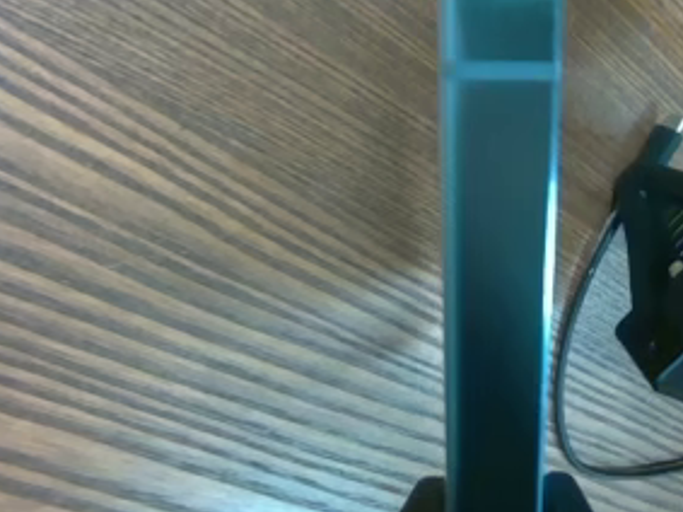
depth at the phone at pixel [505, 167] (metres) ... 0.061
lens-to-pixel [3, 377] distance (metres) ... 0.236
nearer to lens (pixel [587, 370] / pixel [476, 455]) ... pixel [476, 455]
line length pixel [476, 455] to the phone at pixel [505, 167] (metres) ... 0.026
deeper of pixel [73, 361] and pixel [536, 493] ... pixel [73, 361]
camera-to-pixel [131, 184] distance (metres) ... 0.234
